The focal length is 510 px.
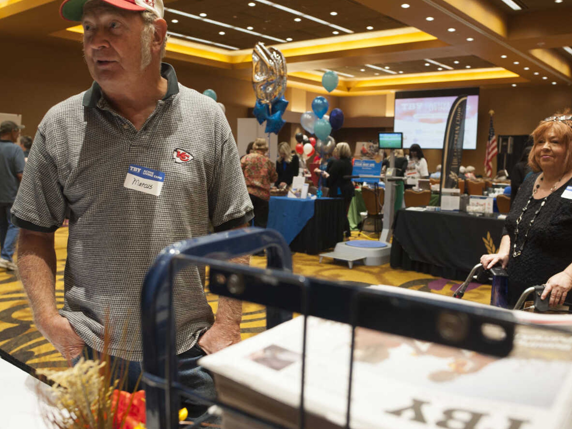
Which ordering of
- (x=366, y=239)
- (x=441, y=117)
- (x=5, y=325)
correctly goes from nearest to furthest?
(x=5, y=325), (x=366, y=239), (x=441, y=117)

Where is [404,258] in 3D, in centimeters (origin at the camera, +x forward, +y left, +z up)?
(572, -136, -50)

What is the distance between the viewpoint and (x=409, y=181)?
7.24 meters

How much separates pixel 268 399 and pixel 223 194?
82cm

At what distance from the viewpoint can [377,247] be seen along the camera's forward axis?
5.94 m

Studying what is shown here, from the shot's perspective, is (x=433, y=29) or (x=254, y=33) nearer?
(x=433, y=29)

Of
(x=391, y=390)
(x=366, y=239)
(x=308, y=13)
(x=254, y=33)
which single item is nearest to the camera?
(x=391, y=390)

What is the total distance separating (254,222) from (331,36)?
5.74 m

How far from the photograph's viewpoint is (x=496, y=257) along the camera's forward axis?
210cm

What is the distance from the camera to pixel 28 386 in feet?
3.16

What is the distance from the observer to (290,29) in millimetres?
10301

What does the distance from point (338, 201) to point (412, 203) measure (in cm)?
198

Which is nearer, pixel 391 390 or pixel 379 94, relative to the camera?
pixel 391 390

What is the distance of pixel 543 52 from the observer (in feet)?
36.1

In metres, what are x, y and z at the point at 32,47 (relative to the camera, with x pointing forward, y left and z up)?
(11.19, 5.52, 3.65)

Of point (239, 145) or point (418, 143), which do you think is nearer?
point (239, 145)

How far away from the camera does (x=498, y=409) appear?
0.29 m

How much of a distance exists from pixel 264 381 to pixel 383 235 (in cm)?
630

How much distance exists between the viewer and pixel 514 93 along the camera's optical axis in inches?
598

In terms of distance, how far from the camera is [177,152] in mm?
1065

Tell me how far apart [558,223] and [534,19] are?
8.55m

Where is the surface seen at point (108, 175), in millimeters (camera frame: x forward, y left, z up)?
(1045, 361, 80)

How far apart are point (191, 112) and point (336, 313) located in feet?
2.86
